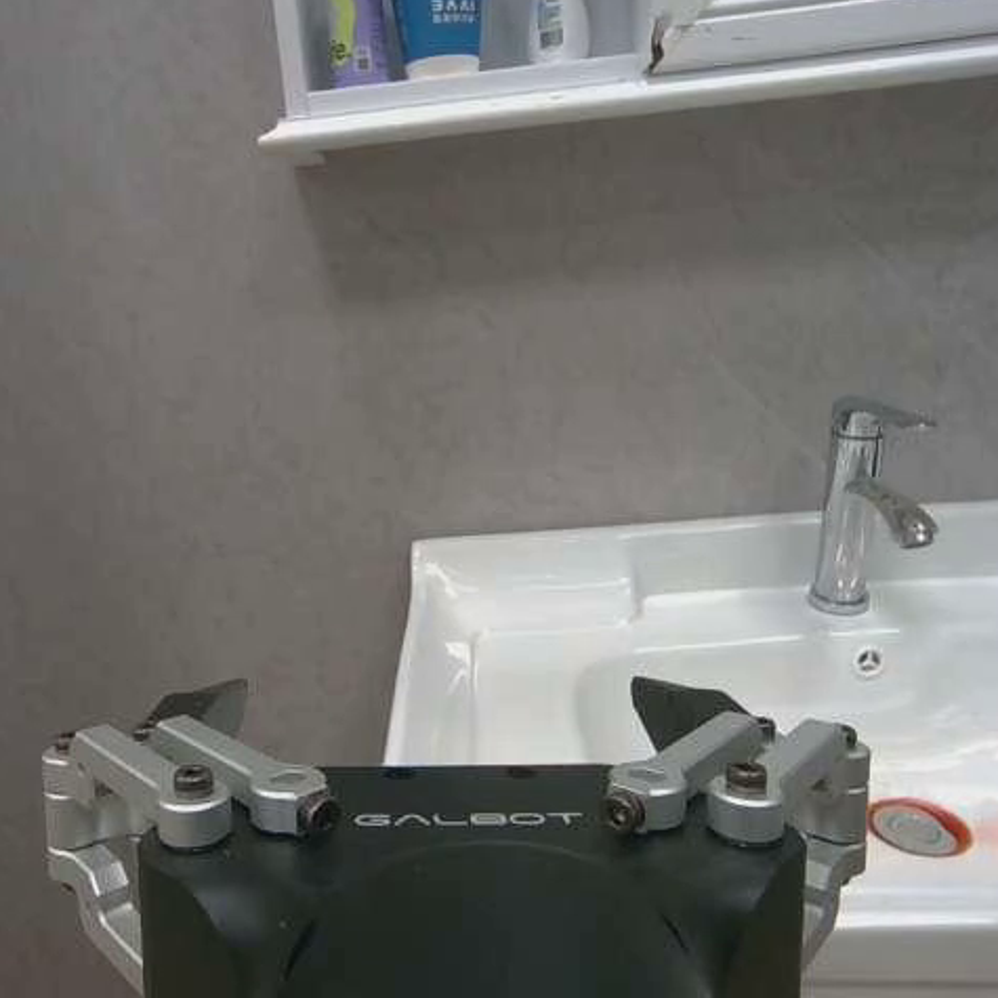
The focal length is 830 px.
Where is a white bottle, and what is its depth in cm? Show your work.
Pixel: (559, 26)
Edges: (532, 26), (589, 26)
Apparent span = 589 - 532 = 57 px
Physical span ≈ 4.4 cm
Distance from the camera = focal length * physical span / apparent span = 830 * 4.4 / 57 = 64.1 cm
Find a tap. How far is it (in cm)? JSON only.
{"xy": [854, 492], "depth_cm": 70.6}
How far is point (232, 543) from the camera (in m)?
0.872
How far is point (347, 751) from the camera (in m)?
0.936
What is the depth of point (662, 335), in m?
0.773
